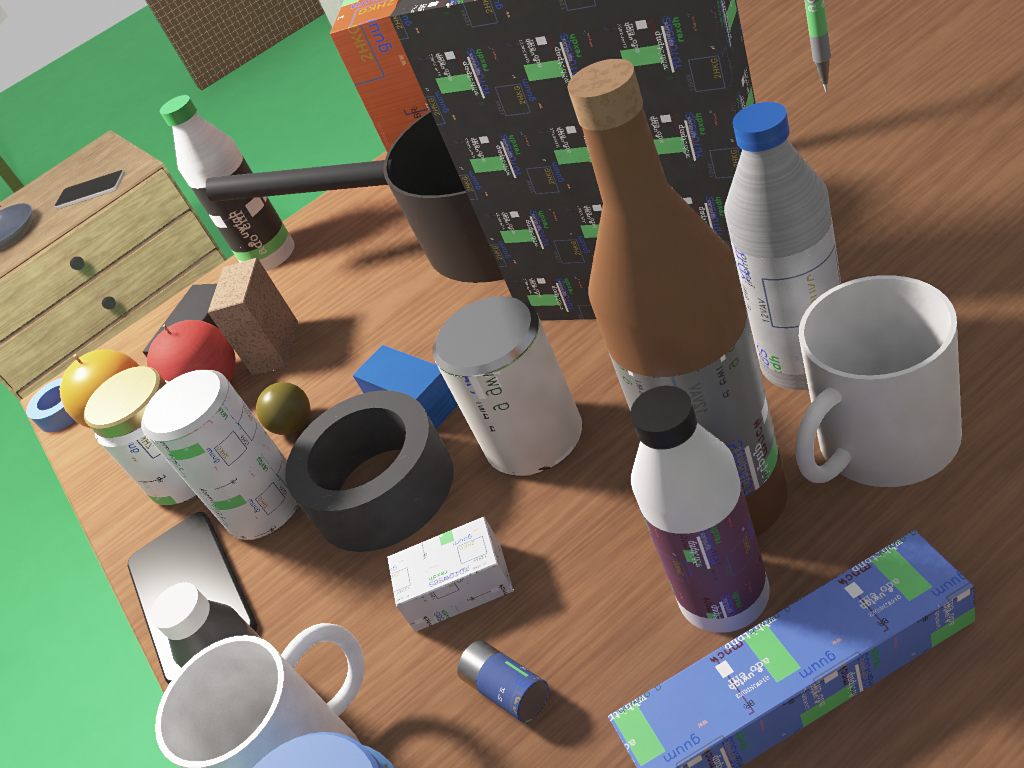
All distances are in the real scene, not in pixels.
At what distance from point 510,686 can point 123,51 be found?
4.480 m

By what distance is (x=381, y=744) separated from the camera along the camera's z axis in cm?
59.8

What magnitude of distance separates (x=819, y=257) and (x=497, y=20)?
0.807 ft

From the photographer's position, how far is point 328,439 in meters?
0.744

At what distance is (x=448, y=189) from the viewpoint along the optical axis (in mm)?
977

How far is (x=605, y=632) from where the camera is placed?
0.600m

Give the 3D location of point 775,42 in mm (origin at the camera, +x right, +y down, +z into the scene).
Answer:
(262, -339, 1003)

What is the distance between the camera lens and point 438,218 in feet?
2.762

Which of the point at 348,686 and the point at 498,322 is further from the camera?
the point at 498,322

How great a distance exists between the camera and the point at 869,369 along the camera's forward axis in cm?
64.8

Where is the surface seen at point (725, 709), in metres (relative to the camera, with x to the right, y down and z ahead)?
(0.107, 0.163, 0.506)

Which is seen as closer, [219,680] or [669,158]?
[219,680]

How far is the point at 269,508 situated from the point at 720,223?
37.9 centimetres

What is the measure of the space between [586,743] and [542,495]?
0.183m

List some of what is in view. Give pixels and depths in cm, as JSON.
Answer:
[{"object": "ball", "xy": [283, 408], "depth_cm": 79.7}, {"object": "bottle", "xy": [696, 514], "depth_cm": 50.1}]

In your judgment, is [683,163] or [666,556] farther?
[683,163]

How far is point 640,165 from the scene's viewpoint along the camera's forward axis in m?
0.458

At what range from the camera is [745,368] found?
53.3 centimetres
